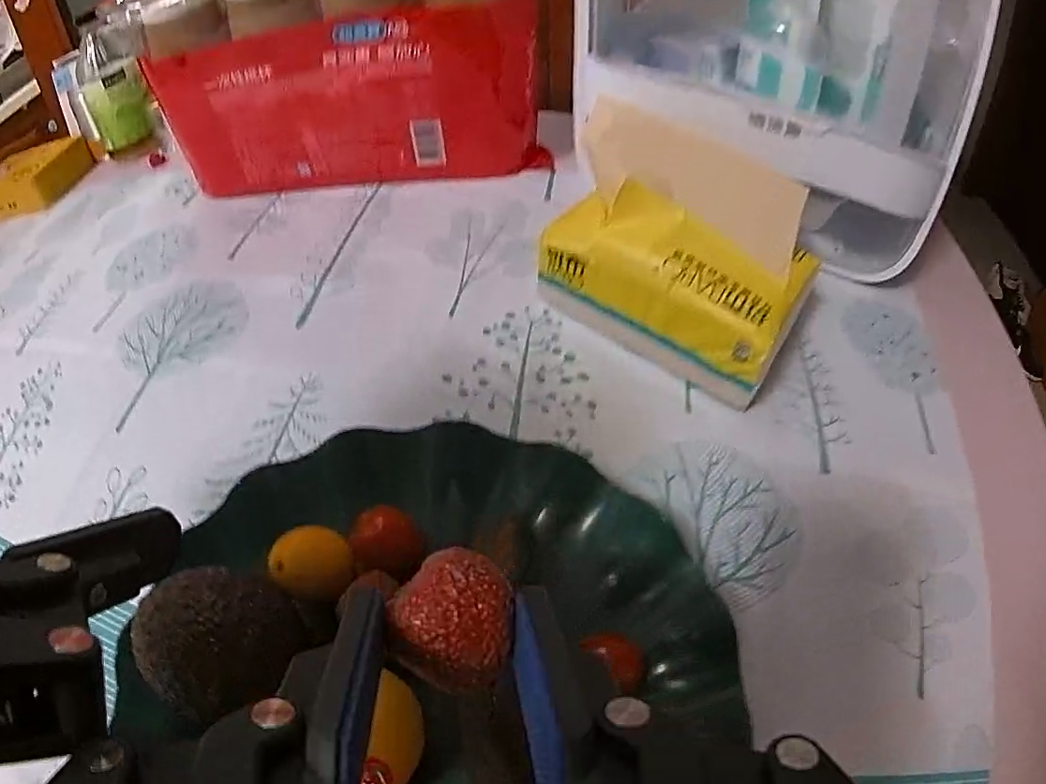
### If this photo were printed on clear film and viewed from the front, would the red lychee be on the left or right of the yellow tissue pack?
Left.

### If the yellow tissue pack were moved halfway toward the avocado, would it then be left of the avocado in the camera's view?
No.

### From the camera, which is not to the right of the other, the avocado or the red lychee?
The avocado.

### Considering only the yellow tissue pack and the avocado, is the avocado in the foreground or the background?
The foreground.

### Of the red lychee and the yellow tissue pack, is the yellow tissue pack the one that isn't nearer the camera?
Yes.

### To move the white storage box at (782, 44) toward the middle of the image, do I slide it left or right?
Left.

